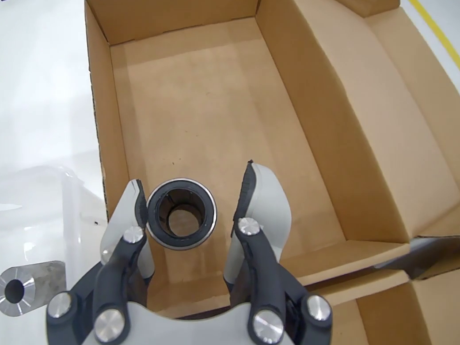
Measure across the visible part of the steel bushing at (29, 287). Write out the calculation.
Physical size ≈ 3.5 cm
Opposite edges: (28, 264), (31, 310)
Size in pixels = √((31 - 28)² + (310 - 264)²) = 46 px
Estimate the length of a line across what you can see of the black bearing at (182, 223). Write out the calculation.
Physical size ≈ 5.0 cm
Opposite edges: (181, 178), (183, 250)
Size in pixels = √((183 - 181)² + (250 - 178)²) = 72 px
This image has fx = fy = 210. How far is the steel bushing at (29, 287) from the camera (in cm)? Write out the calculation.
Depth = focal length · physical size / size in pixels = 210 · 3.5 / 46 = 16.0 cm
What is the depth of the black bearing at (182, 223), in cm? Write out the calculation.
Depth = focal length · physical size / size in pixels = 210 · 5.0 / 72 = 14.6 cm
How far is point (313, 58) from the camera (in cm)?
19.7
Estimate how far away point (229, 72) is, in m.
0.258
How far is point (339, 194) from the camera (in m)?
0.202
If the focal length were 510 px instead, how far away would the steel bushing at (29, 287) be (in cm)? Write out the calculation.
Depth = focal length · physical size / size in pixels = 510 · 3.5 / 46 = 38.8 cm
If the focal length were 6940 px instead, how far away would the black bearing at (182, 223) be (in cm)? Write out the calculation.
Depth = focal length · physical size / size in pixels = 6940 · 5.0 / 72 = 481.9 cm
